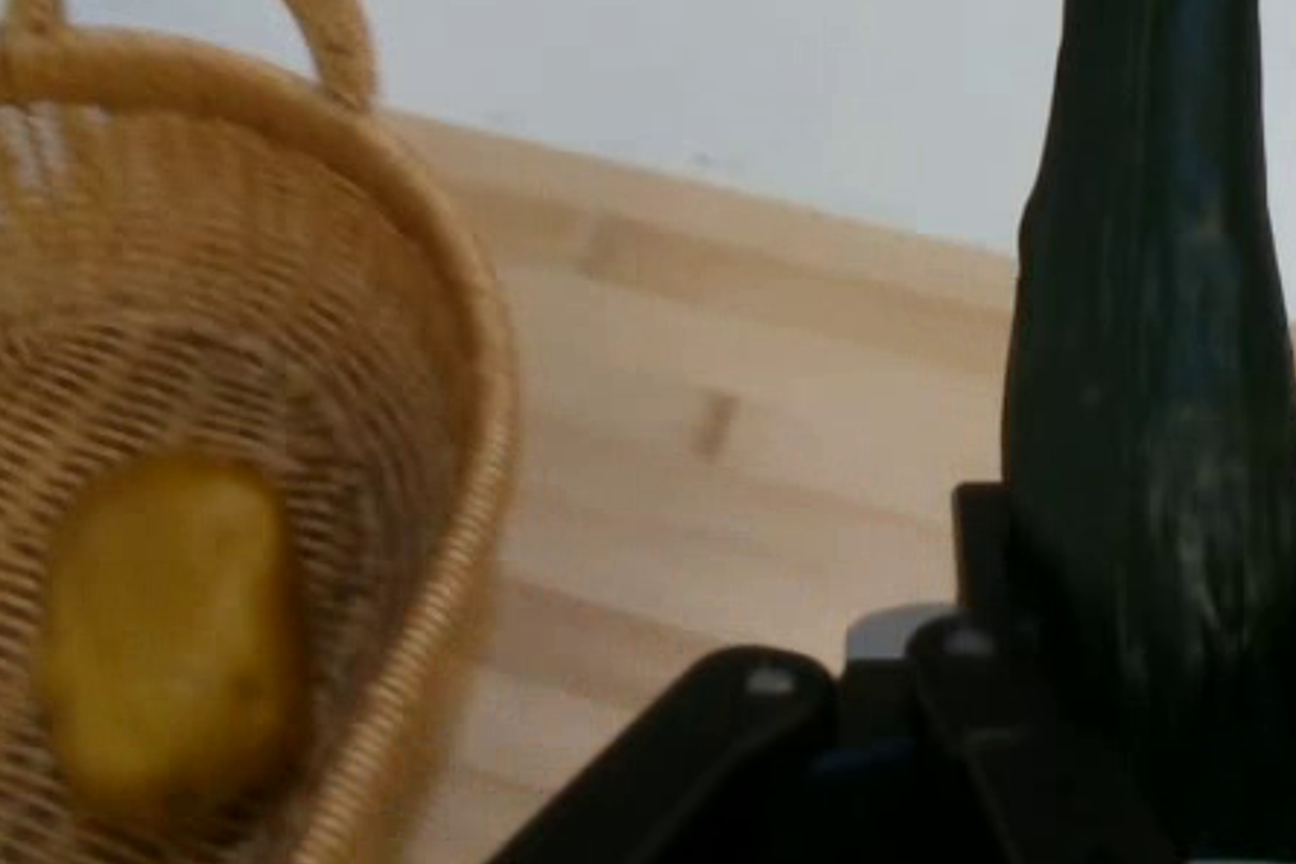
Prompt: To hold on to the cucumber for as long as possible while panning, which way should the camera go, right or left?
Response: Right.

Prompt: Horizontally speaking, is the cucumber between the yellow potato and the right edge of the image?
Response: Yes.

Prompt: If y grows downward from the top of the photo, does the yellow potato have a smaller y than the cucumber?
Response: No.

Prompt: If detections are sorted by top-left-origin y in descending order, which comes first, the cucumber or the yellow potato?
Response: The yellow potato.

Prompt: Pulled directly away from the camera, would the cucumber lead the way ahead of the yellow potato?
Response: No.

